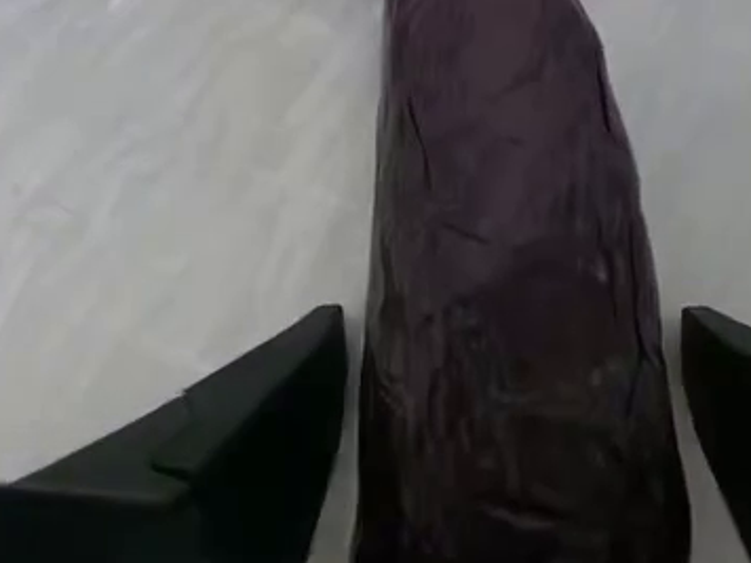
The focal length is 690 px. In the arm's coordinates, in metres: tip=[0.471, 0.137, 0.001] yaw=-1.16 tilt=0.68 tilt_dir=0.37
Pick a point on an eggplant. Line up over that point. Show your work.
Eggplant: pixel (498, 226)
Going straight down, the gripper lands at: (514, 351)
Offset right in the picture: about -0.005 m
Offset up in the picture: about 0.009 m
Picture right, in the arm's axes = (cos(yaw), sin(yaw)) = (cos(-1.16), sin(-1.16)) = (0.399, -0.917)
Picture up, in the arm's axes = (-sin(yaw), cos(yaw)) = (0.917, 0.399)
Move = offset right * picture right + offset up * picture up = -0.005 * (0.399, -0.917) + 0.009 * (0.917, 0.399) = (0.006, 0.008) m
New position = tip + move = (0.471, 0.137) + (0.006, 0.008) = (0.477, 0.145) m
Distance to move = sqrt(0.006^2 + 0.008^2) = 0.010 m
Lined up already (within 0.02 m)? 0.010 < 0.02, so yes
